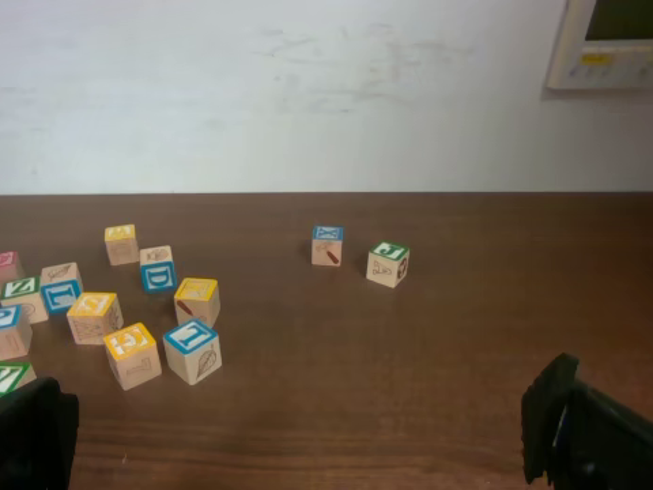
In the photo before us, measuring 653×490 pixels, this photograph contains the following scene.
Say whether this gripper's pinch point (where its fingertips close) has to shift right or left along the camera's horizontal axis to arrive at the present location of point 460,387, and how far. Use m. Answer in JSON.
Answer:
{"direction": "right", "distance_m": 0.107}

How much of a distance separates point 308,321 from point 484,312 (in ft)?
0.524

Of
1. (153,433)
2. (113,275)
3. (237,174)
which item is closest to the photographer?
(153,433)

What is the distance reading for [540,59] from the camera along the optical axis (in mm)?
573

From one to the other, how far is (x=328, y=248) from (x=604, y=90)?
1.404 ft

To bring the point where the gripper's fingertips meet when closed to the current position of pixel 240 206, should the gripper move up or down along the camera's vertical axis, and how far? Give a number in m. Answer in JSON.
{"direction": "up", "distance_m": 0.087}

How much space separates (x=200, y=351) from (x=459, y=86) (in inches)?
18.40

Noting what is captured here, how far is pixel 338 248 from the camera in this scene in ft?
1.504

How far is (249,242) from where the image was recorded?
0.503 meters

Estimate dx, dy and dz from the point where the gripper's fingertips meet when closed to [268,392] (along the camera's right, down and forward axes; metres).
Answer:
(-0.032, 0.072, 0.221)

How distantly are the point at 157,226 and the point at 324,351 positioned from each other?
0.290 metres

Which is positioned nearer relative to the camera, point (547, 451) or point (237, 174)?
point (547, 451)

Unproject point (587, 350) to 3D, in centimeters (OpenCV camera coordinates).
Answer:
(20.6, 8.4, 37.5)

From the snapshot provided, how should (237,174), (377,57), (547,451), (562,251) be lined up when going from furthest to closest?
(237,174), (377,57), (562,251), (547,451)

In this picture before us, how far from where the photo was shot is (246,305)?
1.317ft

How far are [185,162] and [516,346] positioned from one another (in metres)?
0.458

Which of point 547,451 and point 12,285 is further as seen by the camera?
point 12,285

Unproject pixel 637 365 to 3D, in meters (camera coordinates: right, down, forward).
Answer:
(0.236, 0.092, 0.363)

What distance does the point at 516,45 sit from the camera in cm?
56.2

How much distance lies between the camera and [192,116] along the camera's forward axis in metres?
0.567

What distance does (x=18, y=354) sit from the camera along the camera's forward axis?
12.81 inches

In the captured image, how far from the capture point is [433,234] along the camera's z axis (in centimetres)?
53.8

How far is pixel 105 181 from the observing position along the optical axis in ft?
1.966

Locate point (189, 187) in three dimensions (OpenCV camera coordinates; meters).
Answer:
(-0.197, -0.083, 0.616)

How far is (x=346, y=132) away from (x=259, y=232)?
18.6 cm

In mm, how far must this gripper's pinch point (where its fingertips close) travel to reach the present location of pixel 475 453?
236
